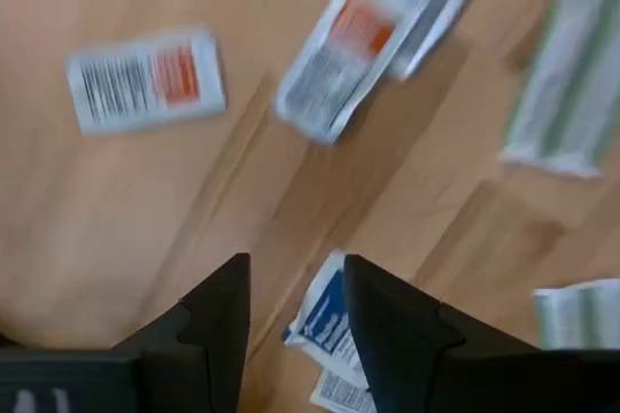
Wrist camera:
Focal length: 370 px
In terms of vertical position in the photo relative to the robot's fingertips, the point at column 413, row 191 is further up.
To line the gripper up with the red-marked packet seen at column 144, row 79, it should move 64 millimetres to the left and 54 millimetres up.
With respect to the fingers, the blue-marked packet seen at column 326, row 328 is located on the right.
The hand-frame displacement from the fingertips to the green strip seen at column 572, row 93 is 117 millimetres to the right, 49 millimetres up and 66 millimetres forward.
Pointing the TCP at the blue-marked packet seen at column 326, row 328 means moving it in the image down.
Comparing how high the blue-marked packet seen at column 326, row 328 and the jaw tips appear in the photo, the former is lower.
